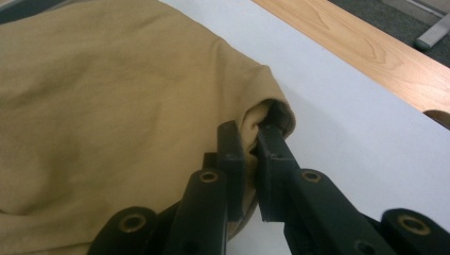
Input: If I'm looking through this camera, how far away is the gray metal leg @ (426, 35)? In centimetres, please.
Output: 107.0
